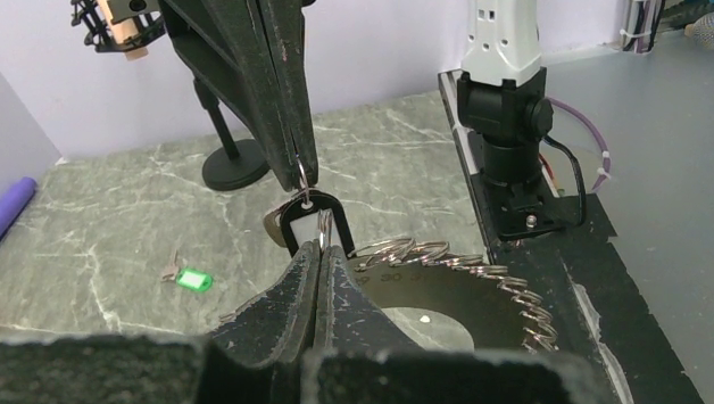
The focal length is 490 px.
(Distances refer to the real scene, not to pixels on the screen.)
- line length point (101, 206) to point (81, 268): 132 mm.
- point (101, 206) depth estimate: 736 mm.
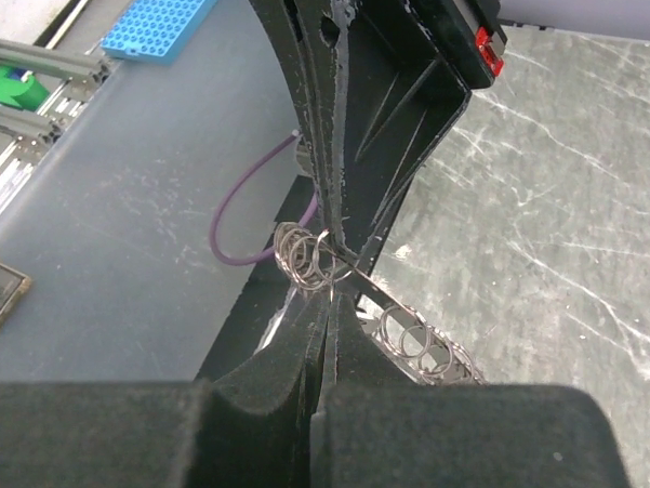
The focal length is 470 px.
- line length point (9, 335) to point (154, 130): 306 mm.
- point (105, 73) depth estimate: 730 mm.
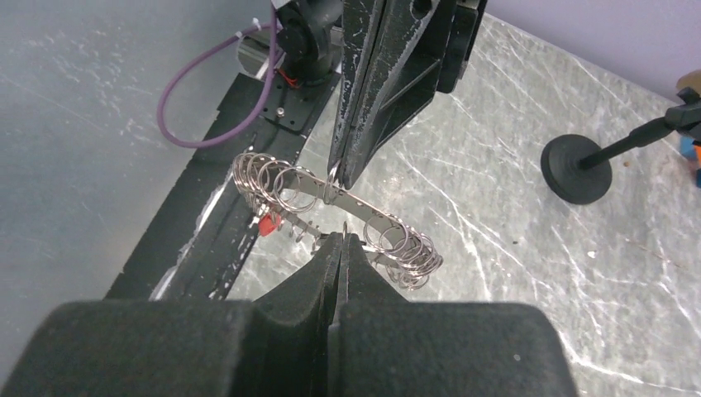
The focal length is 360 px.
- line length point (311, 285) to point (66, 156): 493 mm.
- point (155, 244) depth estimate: 420 mm.
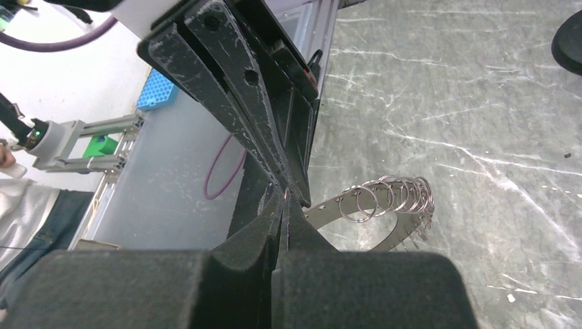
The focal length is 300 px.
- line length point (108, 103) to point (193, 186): 2272 mm.
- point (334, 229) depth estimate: 410 mm.
